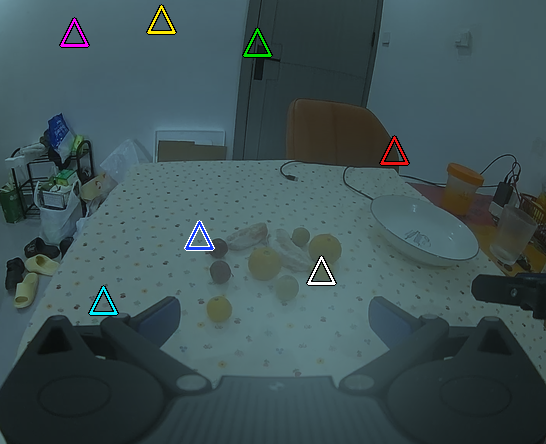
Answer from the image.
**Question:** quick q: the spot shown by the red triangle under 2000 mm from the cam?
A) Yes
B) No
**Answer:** A)

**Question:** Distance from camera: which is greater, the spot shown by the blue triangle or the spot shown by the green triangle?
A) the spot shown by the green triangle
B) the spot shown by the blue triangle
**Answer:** A)

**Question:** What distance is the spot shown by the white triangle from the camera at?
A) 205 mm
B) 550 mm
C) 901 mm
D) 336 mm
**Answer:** D)

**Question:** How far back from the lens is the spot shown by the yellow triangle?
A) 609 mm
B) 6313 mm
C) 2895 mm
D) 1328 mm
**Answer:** D)

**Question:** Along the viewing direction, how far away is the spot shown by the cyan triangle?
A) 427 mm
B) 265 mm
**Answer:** B)

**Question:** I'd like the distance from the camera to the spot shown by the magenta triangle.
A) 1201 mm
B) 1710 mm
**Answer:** A)

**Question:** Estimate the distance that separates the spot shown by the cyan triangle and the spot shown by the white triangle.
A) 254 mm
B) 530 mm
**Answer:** A)

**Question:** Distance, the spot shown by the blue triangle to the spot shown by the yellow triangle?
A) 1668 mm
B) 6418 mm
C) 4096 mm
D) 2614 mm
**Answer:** A)

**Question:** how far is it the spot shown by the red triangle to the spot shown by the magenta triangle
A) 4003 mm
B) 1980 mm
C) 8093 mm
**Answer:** B)

